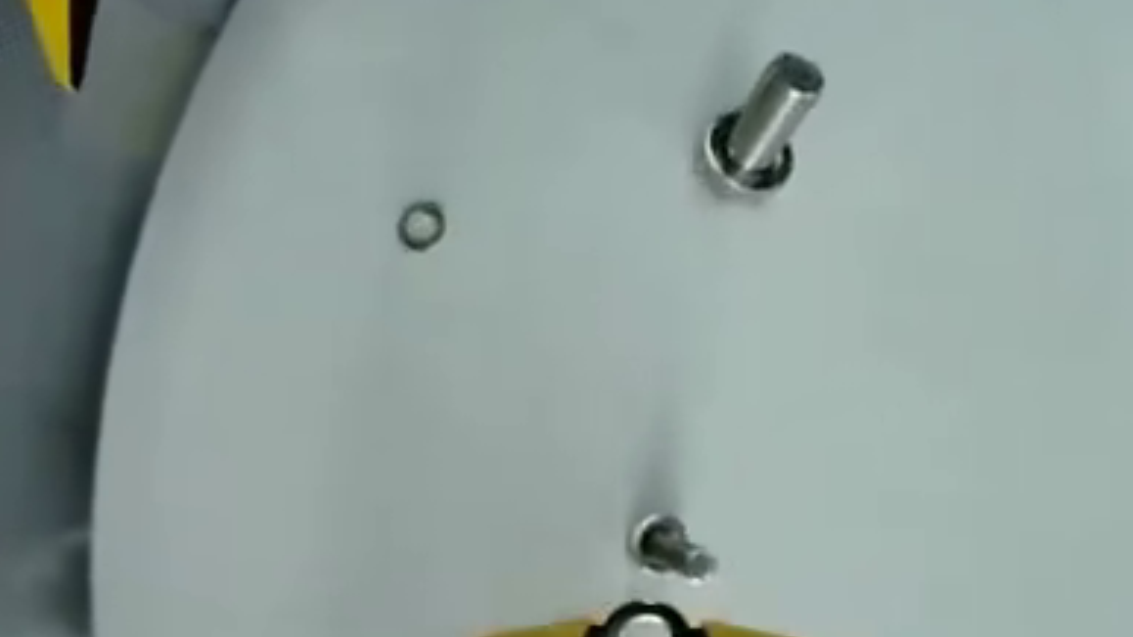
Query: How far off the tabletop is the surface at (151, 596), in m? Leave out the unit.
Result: 0.000
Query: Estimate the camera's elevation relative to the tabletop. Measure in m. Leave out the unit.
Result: 0.210
